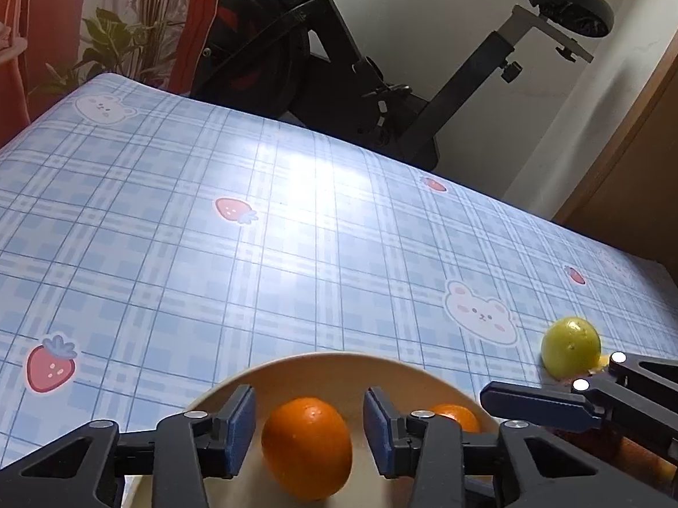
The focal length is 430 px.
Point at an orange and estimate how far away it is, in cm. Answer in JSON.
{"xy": [306, 448], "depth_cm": 13.7}
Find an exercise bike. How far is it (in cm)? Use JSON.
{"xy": [343, 42], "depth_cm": 87.7}
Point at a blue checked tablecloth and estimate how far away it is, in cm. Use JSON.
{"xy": [201, 250], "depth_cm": 25.0}
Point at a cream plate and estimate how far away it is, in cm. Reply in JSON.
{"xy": [344, 365], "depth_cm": 19.7}
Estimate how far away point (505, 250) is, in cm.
37.1
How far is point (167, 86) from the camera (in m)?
0.891
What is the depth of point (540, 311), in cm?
32.7
